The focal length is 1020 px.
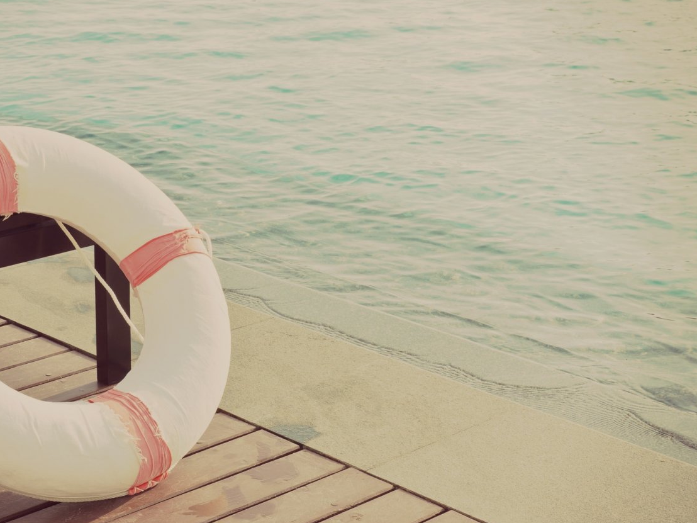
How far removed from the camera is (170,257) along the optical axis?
1.90 metres

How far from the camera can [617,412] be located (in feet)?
8.97

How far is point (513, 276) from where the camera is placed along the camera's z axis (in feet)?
13.1

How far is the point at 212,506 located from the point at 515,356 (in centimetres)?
120

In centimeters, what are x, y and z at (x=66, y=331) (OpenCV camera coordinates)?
(-68, 17, 242)

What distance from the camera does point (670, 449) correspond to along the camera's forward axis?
2.53 m

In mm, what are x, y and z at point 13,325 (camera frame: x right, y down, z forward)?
(-808, 154, 2400)

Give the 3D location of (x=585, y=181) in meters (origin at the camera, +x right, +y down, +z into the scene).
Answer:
(1.16, -0.39, 5.15)

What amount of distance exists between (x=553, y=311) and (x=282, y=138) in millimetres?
2445

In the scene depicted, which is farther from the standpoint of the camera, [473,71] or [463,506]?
[473,71]

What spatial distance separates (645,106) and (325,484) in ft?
17.3

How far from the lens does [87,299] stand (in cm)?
265

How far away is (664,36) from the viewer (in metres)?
8.33

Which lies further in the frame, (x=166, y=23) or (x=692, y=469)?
(x=166, y=23)

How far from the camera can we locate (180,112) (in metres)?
6.11

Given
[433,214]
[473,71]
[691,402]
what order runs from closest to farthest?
1. [691,402]
2. [433,214]
3. [473,71]

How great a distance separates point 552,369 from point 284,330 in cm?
76

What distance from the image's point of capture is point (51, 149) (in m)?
1.88

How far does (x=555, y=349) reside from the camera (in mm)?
3396

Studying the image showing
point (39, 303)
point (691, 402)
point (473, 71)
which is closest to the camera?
point (39, 303)

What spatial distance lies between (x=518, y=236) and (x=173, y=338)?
9.26 feet

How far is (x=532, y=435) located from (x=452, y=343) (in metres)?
0.65

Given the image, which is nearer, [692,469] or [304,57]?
[692,469]
